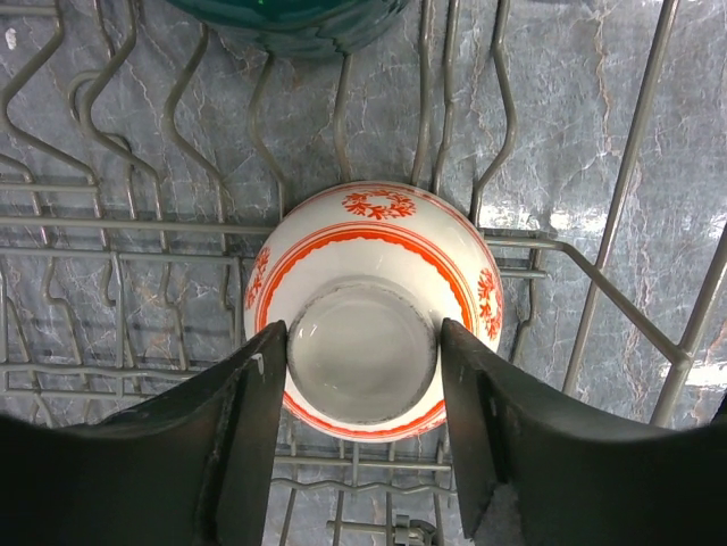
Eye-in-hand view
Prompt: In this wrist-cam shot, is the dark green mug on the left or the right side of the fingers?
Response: left

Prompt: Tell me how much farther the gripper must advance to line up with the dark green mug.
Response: 0.023 meters

